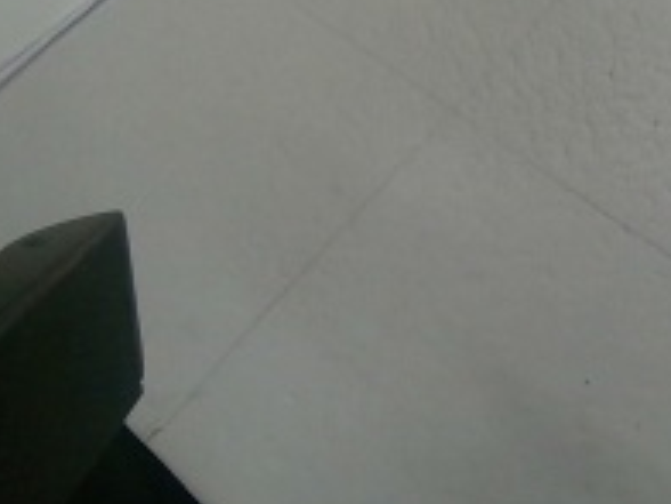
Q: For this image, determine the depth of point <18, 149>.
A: Its depth is about 0.212 m.
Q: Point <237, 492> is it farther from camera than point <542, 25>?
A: nope
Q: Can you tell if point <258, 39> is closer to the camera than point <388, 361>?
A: nope
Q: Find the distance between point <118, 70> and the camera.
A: 0.216 m or so.
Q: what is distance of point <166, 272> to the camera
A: The camera is 0.190 m from point <166, 272>.
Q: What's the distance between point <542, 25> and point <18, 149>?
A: My estimate is 0.147 m.
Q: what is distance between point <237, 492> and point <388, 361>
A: Around 0.042 m, point to point.
